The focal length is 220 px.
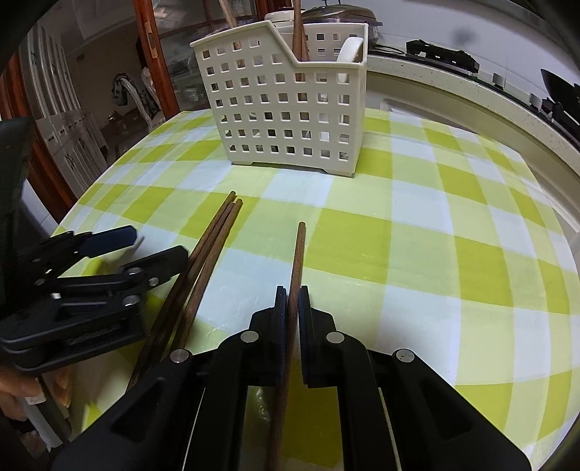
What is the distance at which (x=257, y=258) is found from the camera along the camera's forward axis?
6.14 inches

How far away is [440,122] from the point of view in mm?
354

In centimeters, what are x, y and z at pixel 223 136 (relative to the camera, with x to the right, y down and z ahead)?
(-7.2, -10.9, 21.2)

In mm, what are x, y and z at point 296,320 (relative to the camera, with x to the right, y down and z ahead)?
(3, 47, 125)

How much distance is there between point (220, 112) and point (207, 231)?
4.74 inches

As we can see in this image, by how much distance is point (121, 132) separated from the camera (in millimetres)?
3515

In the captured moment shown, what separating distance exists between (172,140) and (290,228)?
33.0cm

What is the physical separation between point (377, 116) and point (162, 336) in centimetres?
39.6

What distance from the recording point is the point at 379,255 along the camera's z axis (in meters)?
0.146

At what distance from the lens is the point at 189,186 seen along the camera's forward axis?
22.7 cm

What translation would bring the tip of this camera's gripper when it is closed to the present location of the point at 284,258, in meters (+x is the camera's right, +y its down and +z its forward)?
(-0.006, -0.024, 0.024)

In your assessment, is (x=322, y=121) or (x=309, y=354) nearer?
(x=309, y=354)

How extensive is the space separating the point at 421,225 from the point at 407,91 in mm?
401

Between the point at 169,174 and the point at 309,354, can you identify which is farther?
the point at 169,174

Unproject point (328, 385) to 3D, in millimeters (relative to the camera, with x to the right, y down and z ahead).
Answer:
(13, 50, 65)

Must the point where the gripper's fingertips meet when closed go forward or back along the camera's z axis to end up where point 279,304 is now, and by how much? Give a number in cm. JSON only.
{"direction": "back", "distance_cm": 2.6}

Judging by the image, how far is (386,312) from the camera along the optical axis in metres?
0.120

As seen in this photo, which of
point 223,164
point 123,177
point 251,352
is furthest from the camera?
point 123,177

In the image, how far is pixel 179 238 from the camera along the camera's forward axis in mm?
177

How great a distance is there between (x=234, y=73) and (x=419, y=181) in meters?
0.202

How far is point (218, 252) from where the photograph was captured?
0.528 ft

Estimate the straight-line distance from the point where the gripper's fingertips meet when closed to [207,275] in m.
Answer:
0.064

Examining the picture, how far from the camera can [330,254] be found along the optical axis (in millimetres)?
151

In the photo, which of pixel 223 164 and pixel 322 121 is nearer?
pixel 322 121

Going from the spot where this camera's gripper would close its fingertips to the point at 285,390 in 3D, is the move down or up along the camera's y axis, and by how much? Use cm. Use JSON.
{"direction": "down", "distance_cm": 4.3}

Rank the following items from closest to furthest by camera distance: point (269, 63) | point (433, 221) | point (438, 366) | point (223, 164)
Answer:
point (438, 366) < point (269, 63) < point (433, 221) < point (223, 164)

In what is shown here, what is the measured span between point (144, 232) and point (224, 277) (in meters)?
0.115
